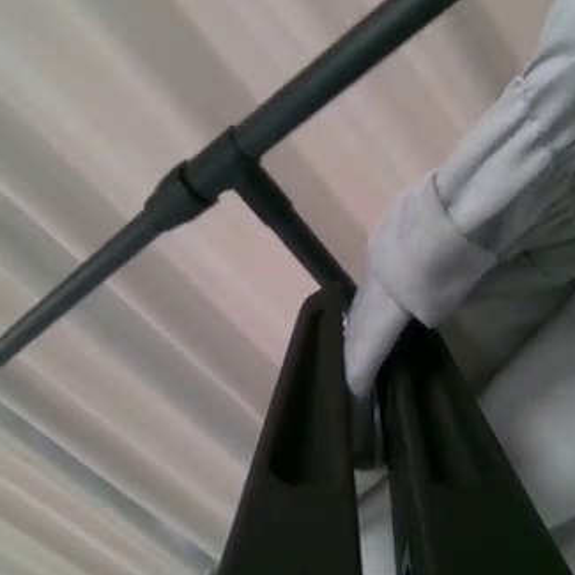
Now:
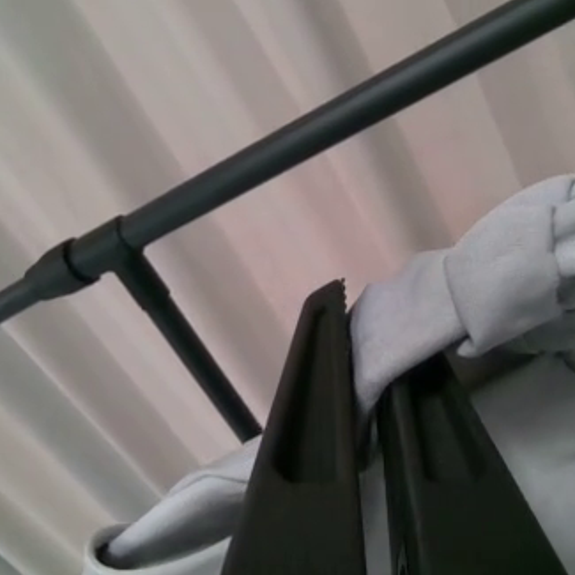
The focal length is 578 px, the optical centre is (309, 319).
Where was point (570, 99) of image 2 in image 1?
out of view
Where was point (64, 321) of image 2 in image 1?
[162, 273]
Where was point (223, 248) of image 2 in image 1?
[308, 173]
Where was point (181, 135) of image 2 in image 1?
[248, 60]
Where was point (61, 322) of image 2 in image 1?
[159, 275]
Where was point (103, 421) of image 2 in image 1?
[214, 365]
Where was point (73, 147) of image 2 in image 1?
[144, 94]
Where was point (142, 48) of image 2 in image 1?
out of view
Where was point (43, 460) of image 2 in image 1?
[164, 409]
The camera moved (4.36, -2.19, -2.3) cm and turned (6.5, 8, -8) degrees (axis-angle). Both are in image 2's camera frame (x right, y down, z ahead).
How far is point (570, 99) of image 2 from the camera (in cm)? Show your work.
Same point in image 1: out of view, so can't triangulate
Estimated depth ~ 95.7 cm
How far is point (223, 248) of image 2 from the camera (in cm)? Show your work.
Same point in image 1: (308, 173)
Lens distortion: small
With the camera's turn undone = (308, 173) rotated by (-6.5, -8, 8) degrees = (243, 236)
Shift in x = 243 - 223 = 20 px
Pixels from centre = 243 - 309 = -66 px
Depth = (focal length * move right - pixels from centre * move ahead) / shift = (578 * 4.36 - (-66) * (-2.3)) / 20 = (2520.08 - 151.8) / 20 = 2368.28 / 20 = 118.4 cm
